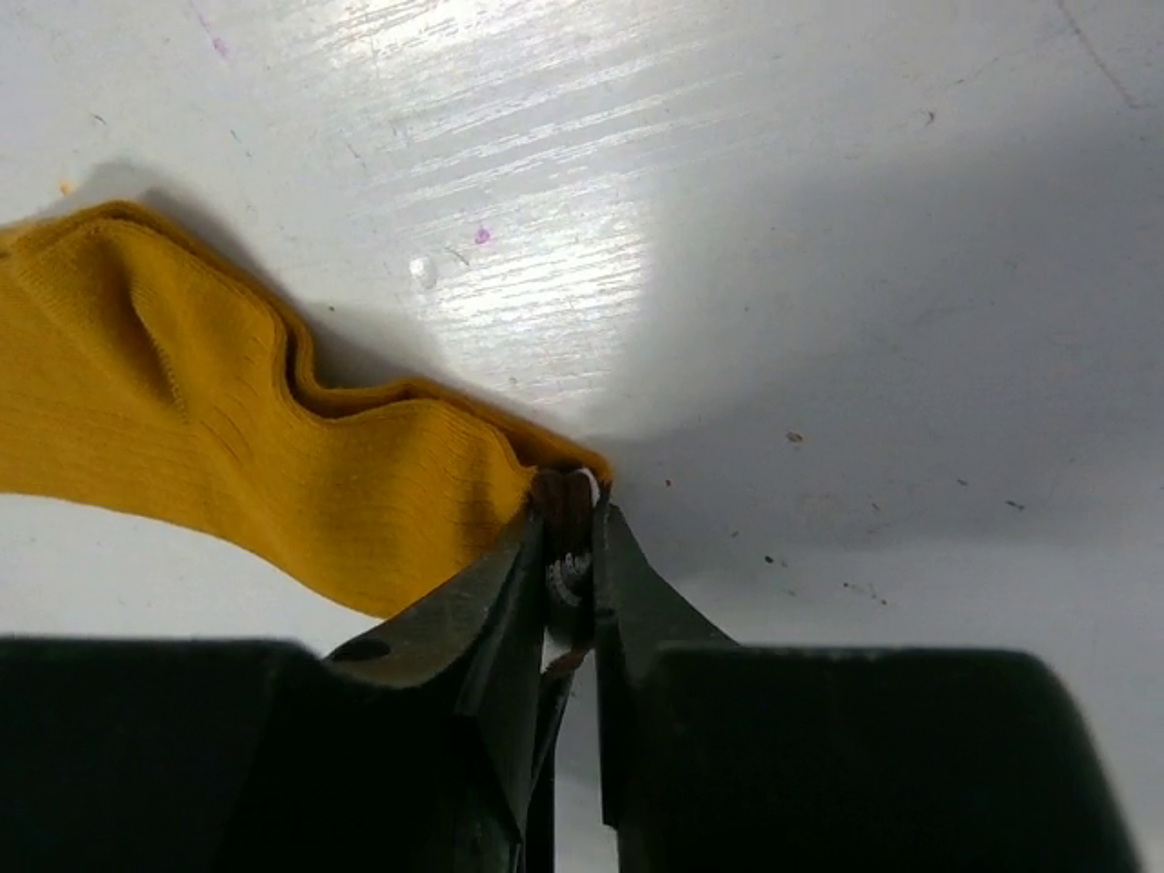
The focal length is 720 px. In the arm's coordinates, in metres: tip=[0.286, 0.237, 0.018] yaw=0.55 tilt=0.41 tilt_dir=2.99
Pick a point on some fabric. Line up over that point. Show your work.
Fabric: at (164, 399)
Where the gripper would land: (571, 521)
Error right in the picture: about -0.100 m
Error up in the picture: about 0.013 m
Picture right, in the arm's axes = (cos(yaw), sin(yaw)) = (cos(0.55), sin(0.55)) = (0.853, 0.523)
Picture up, in the arm's axes = (-sin(yaw), cos(yaw)) = (-0.523, 0.853)
Move = error right * picture right + error up * picture up = -0.100 * (0.853, 0.523) + 0.013 * (-0.523, 0.853) = (-0.092, -0.041) m
New position = tip + move = (0.286, 0.237) + (-0.092, -0.041) = (0.194, 0.196) m
Distance to move = sqrt((-0.092)^2 + (-0.041)^2) = 0.101 m
Lined up already (within 0.02 m)? 0.101 >= 0.02, so no
